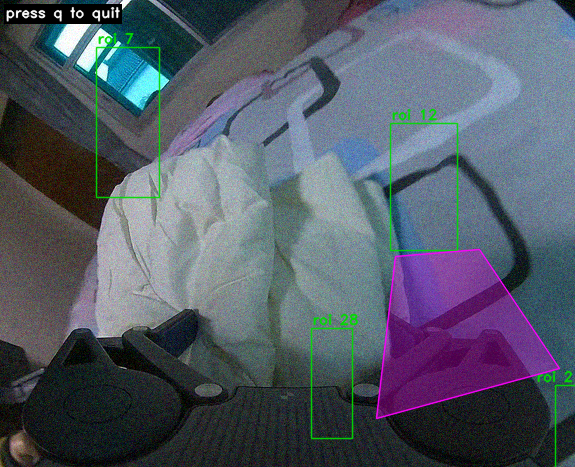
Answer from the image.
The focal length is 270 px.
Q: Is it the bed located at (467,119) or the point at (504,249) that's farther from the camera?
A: bed located at (467,119)
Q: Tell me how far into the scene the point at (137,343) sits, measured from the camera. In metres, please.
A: 0.072
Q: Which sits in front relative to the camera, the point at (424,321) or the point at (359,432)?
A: point at (359,432)
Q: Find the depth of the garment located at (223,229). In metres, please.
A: 0.129
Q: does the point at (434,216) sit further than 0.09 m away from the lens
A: yes
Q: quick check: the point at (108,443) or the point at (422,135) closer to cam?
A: point at (108,443)
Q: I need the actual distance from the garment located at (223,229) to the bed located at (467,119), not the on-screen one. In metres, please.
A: 0.207
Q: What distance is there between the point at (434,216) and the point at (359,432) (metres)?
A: 0.150
